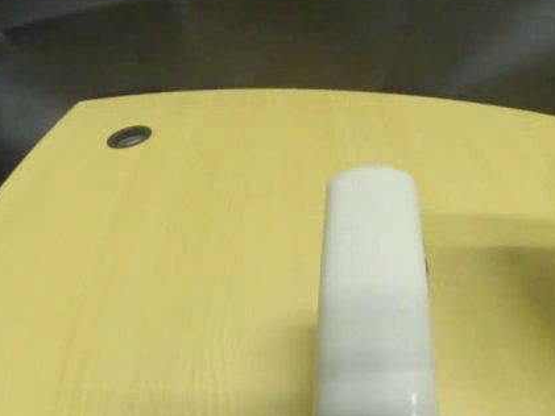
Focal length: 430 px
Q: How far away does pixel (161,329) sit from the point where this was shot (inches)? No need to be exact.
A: 11 in
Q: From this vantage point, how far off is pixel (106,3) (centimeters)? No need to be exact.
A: 52 cm
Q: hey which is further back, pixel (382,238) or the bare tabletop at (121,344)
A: The bare tabletop at (121,344)
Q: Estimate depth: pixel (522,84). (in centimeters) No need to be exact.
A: 59 cm
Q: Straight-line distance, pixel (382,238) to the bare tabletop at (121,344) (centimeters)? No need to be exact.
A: 22 cm
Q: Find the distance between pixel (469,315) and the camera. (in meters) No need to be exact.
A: 0.29 m
